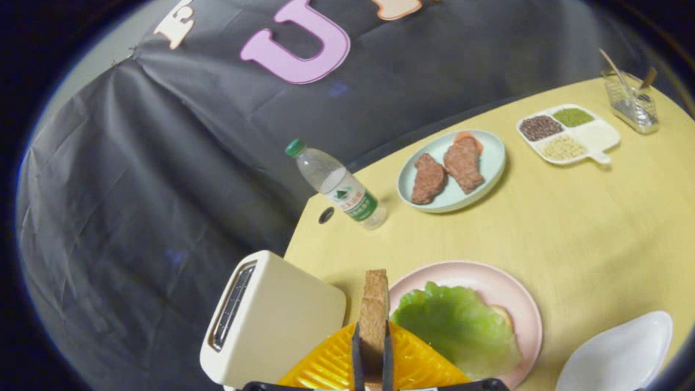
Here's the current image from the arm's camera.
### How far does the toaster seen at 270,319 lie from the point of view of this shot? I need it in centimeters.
Approx. 23.5 centimeters.

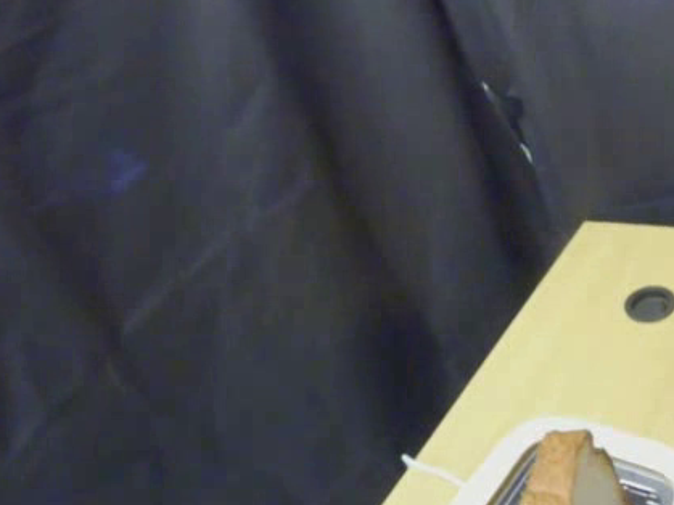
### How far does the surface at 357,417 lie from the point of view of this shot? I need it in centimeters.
Approx. 68.1 centimeters.

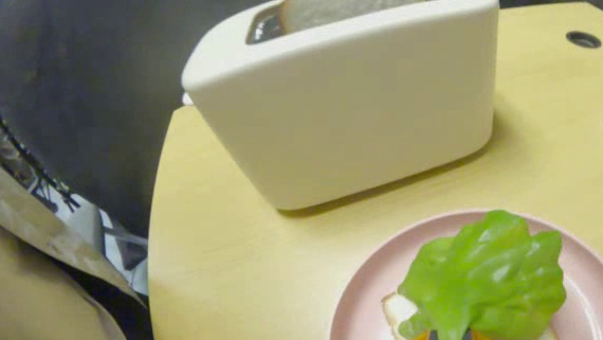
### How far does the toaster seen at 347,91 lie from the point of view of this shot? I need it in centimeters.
Approx. 20.4 centimeters.

